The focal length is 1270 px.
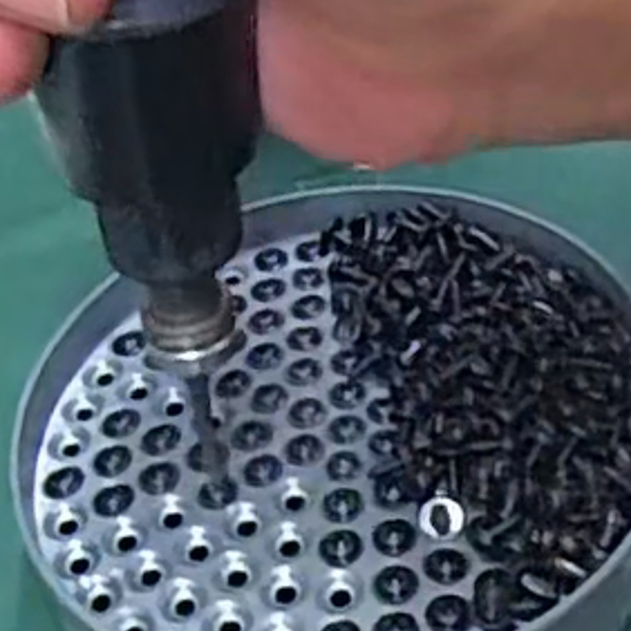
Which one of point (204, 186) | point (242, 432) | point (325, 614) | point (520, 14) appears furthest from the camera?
point (242, 432)

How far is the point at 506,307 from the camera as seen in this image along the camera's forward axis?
240 mm

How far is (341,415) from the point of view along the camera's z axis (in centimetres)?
23.5

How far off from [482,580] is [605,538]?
2.1 centimetres

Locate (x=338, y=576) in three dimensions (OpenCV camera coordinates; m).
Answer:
(0.004, 0.041, 0.211)

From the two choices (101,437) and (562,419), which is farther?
(101,437)

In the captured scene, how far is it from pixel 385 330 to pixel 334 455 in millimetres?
29

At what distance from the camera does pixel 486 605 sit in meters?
0.20

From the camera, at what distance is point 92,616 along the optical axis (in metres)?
0.21

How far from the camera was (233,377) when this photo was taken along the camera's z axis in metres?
0.25

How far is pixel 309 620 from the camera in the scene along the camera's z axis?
8.07 inches

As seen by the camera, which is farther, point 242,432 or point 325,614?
point 242,432

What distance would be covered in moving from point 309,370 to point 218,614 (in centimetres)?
5.3

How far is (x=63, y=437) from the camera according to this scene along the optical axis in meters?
0.24

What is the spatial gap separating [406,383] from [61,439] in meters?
0.07

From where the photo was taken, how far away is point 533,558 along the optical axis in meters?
0.20

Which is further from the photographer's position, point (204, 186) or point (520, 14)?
point (204, 186)

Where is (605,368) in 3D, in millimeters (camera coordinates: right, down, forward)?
(52, 9, 227)

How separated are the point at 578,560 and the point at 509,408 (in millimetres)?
31

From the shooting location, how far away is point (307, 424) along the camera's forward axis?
235 mm

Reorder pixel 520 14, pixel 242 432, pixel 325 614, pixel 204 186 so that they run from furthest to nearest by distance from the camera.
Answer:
pixel 242 432 > pixel 325 614 > pixel 204 186 > pixel 520 14

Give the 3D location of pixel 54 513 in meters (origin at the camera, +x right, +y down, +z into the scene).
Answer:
(-0.045, 0.034, 0.228)

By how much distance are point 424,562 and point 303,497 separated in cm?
2.6
